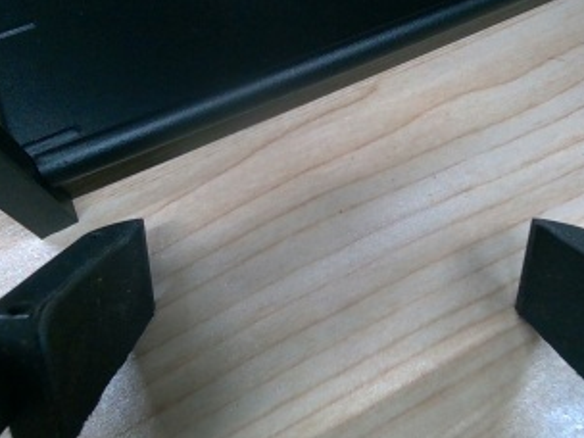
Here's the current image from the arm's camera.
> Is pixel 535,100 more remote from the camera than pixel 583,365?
Yes.
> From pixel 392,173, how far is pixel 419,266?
1.3 in.
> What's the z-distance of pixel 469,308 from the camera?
4.7 in.
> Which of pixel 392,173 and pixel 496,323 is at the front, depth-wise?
Pixel 496,323.
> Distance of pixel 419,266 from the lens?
4.9 in.
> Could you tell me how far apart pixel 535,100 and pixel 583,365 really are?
4.3 in.
